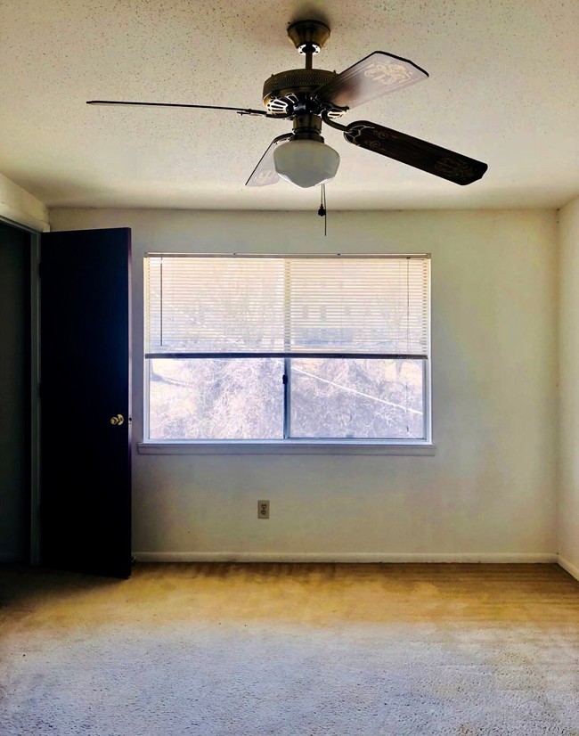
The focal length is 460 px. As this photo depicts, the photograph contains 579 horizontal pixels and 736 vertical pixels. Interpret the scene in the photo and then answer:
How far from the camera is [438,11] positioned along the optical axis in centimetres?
131

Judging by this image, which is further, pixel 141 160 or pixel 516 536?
pixel 516 536

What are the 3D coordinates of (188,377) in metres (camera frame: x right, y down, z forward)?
(-0.70, 0.06, 3.19)

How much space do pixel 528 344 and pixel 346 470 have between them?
58.9 inches

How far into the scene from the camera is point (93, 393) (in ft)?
9.57

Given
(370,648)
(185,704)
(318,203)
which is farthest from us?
(318,203)

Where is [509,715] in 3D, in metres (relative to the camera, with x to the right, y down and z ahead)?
(0.84, 1.33, 1.78)

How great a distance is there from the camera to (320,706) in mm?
1820

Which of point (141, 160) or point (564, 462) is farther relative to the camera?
point (564, 462)

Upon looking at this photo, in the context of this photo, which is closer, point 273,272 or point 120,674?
point 120,674

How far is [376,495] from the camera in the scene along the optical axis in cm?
314

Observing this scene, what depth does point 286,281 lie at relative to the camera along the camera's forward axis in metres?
3.15

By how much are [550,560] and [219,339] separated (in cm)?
267

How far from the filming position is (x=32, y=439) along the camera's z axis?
3.04 meters

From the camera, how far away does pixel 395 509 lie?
10.3 feet

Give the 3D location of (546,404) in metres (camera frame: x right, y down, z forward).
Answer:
(1.74, 0.24, 3.14)

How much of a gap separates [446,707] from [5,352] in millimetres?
3163

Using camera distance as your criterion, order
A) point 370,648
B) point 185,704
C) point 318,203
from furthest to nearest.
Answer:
point 318,203
point 370,648
point 185,704

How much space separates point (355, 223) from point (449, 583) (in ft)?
7.80

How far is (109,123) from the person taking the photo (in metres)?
1.93

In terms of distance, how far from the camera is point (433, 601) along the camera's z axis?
2604 millimetres

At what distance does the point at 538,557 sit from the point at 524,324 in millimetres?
1567

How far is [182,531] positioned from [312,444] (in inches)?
41.9
